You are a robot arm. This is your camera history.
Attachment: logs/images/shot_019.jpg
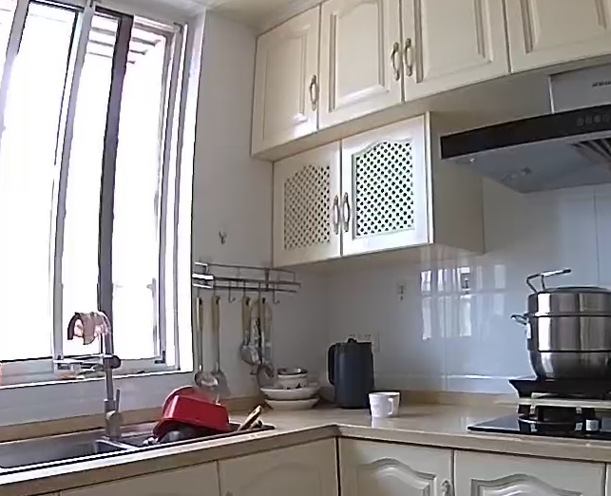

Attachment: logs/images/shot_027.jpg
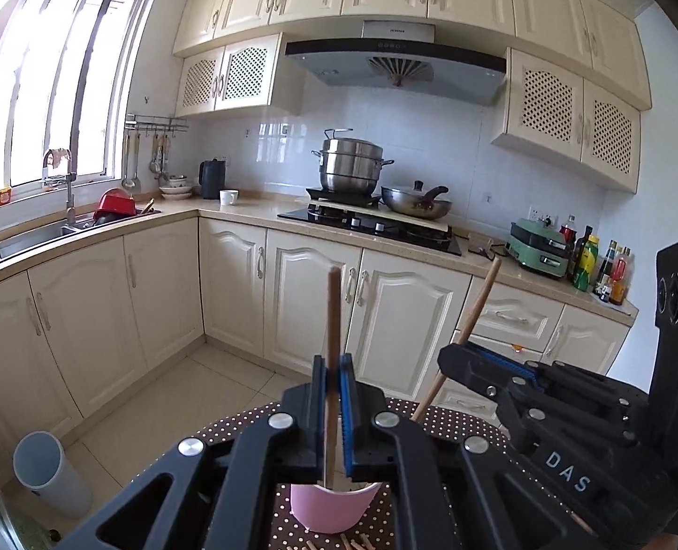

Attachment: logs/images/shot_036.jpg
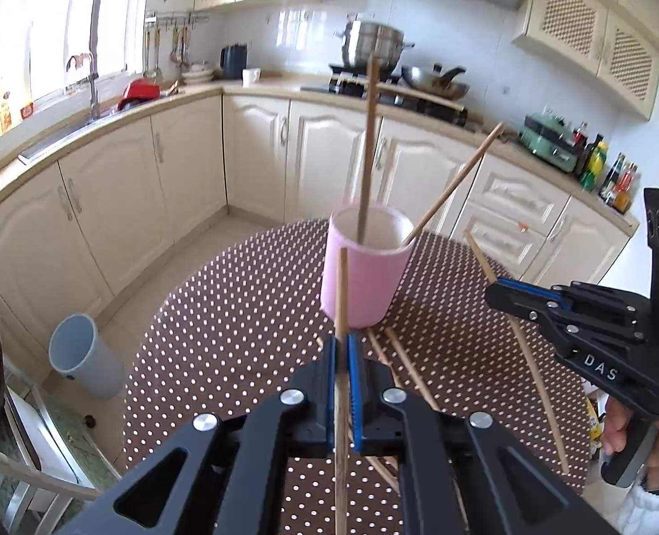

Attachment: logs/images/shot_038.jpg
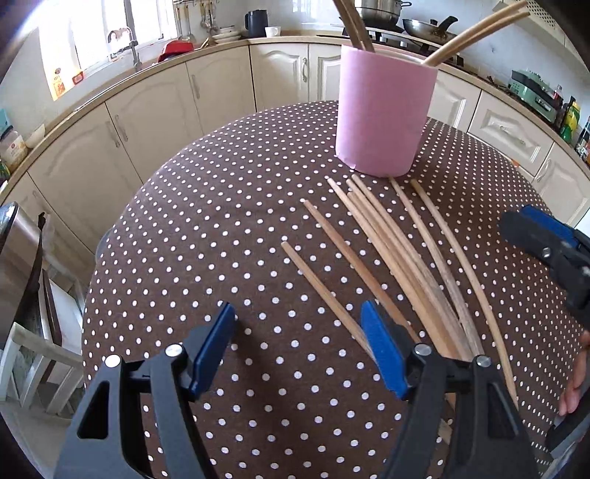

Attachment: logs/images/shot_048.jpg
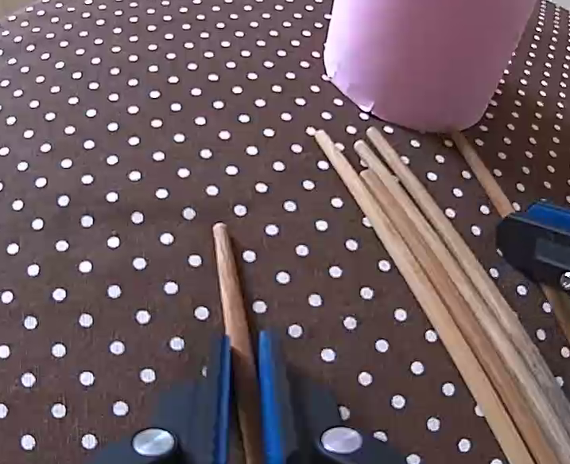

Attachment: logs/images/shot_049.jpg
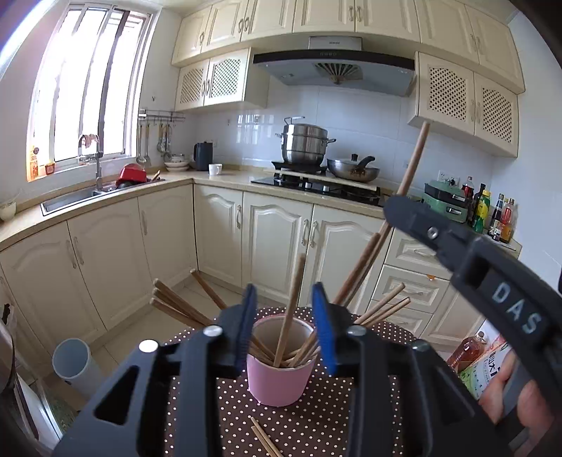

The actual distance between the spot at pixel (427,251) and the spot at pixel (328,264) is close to 0.53 m.
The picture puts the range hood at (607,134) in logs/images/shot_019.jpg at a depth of 1.30 m.
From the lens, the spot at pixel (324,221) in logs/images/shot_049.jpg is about 1.06 m away.
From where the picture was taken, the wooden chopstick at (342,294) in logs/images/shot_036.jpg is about 0.14 m away.
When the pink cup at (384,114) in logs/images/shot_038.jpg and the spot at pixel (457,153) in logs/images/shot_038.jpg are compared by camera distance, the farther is the spot at pixel (457,153) in logs/images/shot_038.jpg.
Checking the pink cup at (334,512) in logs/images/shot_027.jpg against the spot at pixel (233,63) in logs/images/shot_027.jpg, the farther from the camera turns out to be the spot at pixel (233,63) in logs/images/shot_027.jpg.
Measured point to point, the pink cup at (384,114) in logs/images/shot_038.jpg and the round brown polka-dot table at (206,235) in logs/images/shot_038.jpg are 0.16 m apart.
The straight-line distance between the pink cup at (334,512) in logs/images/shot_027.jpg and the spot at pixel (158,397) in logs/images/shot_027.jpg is 1.27 m.
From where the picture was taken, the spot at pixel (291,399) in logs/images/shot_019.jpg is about 2.11 m away.
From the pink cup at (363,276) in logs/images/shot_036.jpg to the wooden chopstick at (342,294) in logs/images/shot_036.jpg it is 0.12 m.
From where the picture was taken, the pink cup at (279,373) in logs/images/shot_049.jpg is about 0.18 m away.
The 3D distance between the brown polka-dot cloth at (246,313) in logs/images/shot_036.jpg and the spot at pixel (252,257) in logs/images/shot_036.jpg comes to 0.09 m.
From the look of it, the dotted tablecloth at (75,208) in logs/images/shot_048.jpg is 0.15 m from the camera.
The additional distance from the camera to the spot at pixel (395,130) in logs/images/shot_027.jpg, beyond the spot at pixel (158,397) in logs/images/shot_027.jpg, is 0.36 m.
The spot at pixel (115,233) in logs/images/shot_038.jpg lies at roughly 0.16 m from the camera.
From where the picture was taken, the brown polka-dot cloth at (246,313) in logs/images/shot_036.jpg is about 0.29 m away.
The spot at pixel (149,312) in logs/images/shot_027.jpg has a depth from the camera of 1.08 m.
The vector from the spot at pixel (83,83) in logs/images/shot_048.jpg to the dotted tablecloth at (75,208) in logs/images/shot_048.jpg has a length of 0.07 m.
